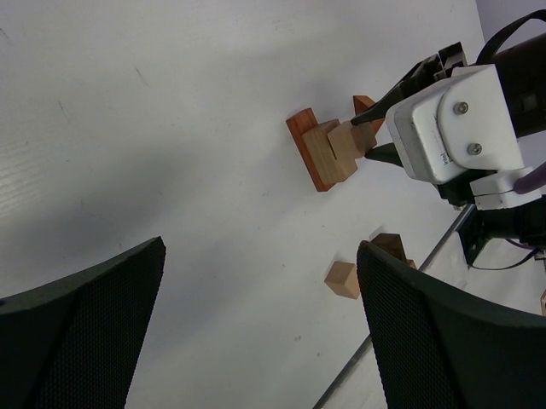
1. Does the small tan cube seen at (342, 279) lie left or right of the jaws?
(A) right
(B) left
(A)
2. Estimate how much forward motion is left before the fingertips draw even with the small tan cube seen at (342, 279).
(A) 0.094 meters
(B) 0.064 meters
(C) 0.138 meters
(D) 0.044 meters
(A)
